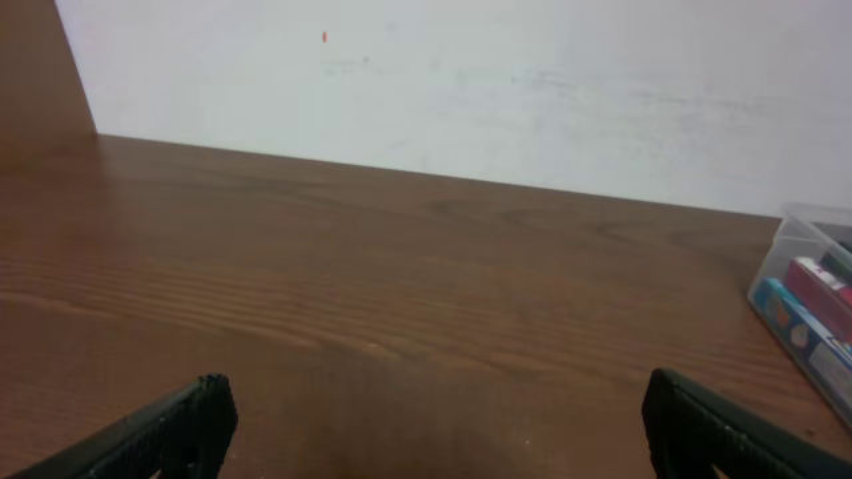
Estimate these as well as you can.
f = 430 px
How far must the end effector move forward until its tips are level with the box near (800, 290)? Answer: 24.2 cm in the pointing direction.
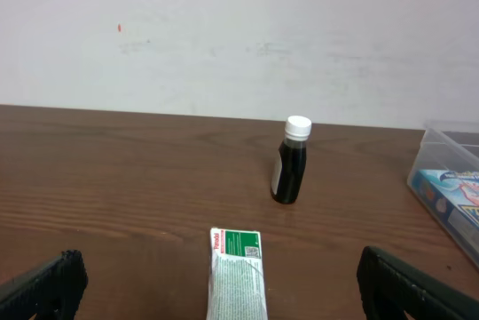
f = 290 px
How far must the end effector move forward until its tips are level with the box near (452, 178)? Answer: 25.2 cm in the pointing direction.
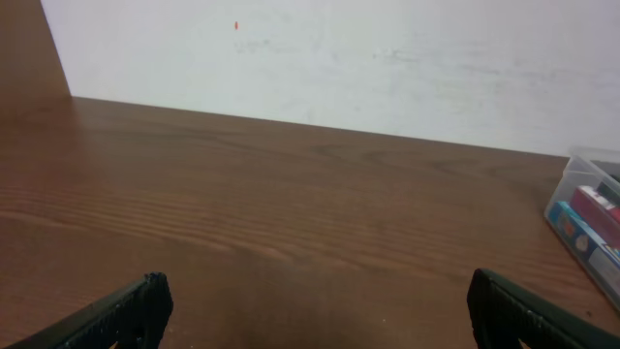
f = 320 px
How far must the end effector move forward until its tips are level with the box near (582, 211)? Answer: 24.3 cm in the pointing direction.
